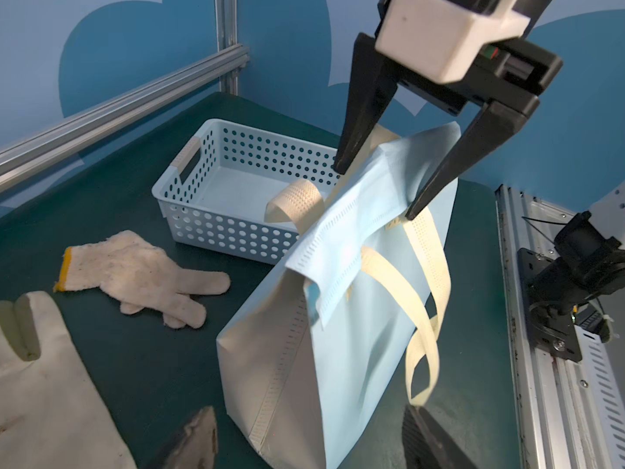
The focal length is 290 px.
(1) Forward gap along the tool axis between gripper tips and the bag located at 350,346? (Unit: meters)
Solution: About 0.084 meters.
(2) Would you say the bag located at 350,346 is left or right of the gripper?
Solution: Right.
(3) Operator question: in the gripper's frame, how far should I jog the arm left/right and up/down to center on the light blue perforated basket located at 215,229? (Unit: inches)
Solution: 4.9 inches left and 2.5 inches down.
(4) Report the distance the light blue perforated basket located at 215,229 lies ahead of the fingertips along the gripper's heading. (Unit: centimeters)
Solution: About 28.3 centimeters.
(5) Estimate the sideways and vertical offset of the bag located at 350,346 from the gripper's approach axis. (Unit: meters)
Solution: 0.026 meters right and 0.056 meters down.
